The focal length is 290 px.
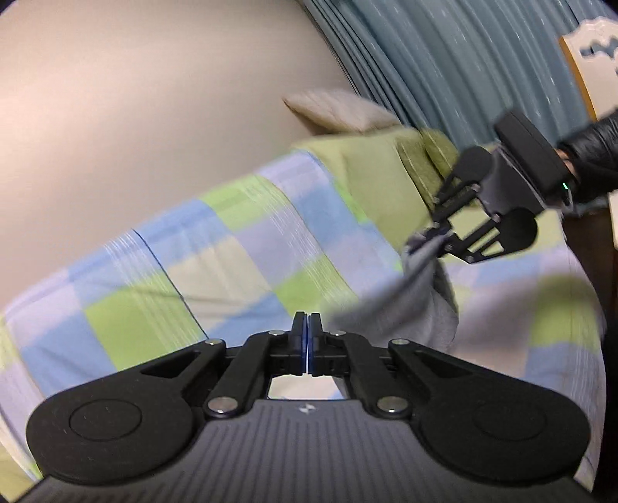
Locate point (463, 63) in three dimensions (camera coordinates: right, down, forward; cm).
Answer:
(85.5, -103.9, 119.1)

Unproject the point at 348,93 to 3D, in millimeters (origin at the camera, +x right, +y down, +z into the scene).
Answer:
(190, -768, 1262)

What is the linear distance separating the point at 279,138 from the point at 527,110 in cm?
133.1

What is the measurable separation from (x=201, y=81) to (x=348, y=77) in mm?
1031

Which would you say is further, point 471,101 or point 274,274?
point 471,101

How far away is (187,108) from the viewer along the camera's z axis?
0.891 m

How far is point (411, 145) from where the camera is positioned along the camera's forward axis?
1076 mm

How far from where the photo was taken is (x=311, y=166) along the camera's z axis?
0.770 m

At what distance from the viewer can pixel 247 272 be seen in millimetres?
576

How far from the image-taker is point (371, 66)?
1445 mm

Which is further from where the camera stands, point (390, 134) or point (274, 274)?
point (390, 134)

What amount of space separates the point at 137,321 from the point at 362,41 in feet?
5.857

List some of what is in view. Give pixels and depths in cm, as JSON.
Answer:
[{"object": "curtain", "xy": [463, 65], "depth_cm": 119.8}, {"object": "pillow", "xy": [340, 108], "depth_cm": 113.8}]

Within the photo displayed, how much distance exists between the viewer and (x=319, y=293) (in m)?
0.662

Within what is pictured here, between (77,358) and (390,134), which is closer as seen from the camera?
(77,358)

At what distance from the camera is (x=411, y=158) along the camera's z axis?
1.075 metres

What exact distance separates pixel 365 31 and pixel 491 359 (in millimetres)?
1761

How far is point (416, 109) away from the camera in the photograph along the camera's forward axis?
4.696ft
